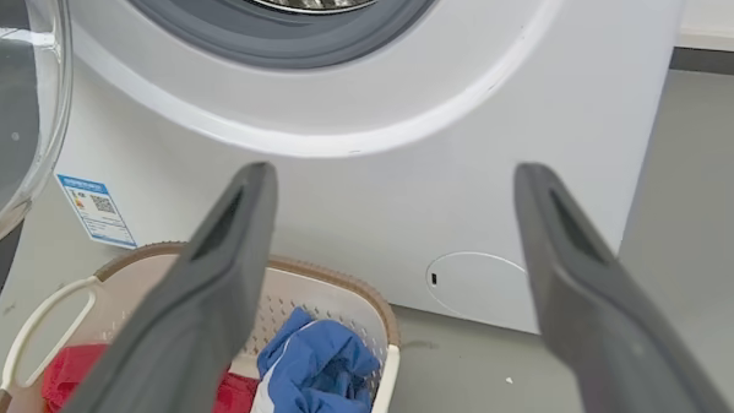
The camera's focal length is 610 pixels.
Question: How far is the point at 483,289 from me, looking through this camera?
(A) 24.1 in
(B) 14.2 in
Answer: (A) 24.1 in

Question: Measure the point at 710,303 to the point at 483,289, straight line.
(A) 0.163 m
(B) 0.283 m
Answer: (B) 0.283 m

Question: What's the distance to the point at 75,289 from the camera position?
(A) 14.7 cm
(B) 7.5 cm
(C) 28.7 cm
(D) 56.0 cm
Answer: (D) 56.0 cm

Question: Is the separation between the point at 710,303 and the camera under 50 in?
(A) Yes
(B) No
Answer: (A) Yes

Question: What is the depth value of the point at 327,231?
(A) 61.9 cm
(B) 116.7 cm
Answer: (A) 61.9 cm

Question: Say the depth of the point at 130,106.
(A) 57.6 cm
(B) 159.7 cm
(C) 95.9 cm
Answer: (A) 57.6 cm

